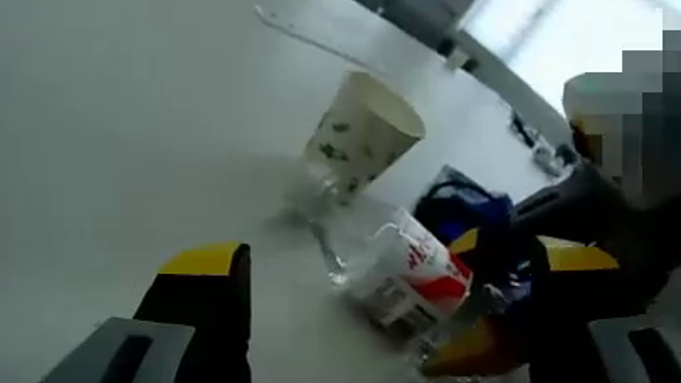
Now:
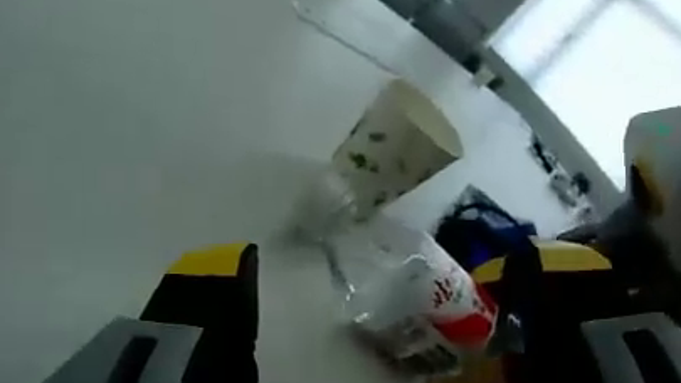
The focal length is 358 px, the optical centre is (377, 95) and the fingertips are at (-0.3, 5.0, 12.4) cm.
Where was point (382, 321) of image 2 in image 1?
[367, 287]
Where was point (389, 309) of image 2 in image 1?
[371, 277]
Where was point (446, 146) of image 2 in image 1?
[406, 129]
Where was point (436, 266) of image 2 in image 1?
[411, 236]
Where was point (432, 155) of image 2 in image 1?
[394, 139]
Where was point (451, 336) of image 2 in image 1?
[428, 297]
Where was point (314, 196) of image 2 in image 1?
[298, 184]
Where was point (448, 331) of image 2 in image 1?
[424, 292]
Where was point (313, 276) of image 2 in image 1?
[303, 256]
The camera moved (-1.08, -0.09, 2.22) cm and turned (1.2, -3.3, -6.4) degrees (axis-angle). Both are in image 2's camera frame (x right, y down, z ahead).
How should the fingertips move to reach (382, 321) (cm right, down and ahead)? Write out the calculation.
In image 1: (367, 287)
Lens distortion: too large to triangulate
Depth by eye ≈ 14.5 cm
Right of the camera ≈ 0.2 cm
Down from the camera ≈ 10.7 cm
From the fingertips = (right, down, depth) - fingertips = (0.2, 10.7, 14.5) - (-0.3, 5.0, 12.4) = (0.5, 5.7, 2.1) cm
If I closed now, would that point be between the fingertips? no
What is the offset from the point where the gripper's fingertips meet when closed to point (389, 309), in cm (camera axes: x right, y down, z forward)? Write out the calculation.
In image 1: (371, 277)
Lens distortion: too large to triangulate
Depth by eye ≈ 14.5 cm
Right of the camera ≈ 0.5 cm
Down from the camera ≈ 10.0 cm
From the fingertips = (right, down, depth) - fingertips = (0.5, 10.0, 14.5) - (-0.3, 5.0, 12.4) = (0.8, 5.0, 2.1) cm
If I closed now, would that point be between the fingertips? no
